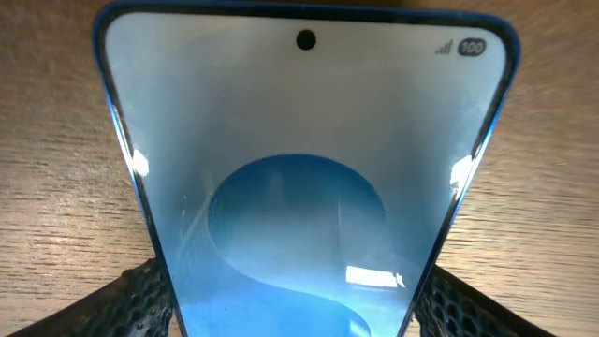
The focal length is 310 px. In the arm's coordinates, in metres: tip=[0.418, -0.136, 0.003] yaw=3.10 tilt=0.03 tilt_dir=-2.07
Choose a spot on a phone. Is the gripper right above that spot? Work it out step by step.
Phone: pixel (304, 113)
Going straight down, the gripper lands at: (297, 276)
Offset right in the picture ~ 0.001 m
Offset up in the picture ~ 0.053 m
Picture right, in the arm's axes = (cos(yaw), sin(yaw)) = (cos(3.10), sin(3.10)) = (-0.999, 0.042)
Picture up, in the arm's axes = (-sin(yaw), cos(yaw)) = (-0.042, -0.999)
Move = offset right * picture right + offset up * picture up = 0.001 * (-0.999, 0.042) + 0.053 * (-0.042, -0.999) = (-0.003, -0.053) m
New position = tip + move = (0.418, -0.136) + (-0.003, -0.053) = (0.415, -0.189) m
Distance to move = sqrt((-0.003)**2 + (-0.053)**2) = 0.053 m
Lined up (within 0.02 m)? 0.053 >= 0.02, so no
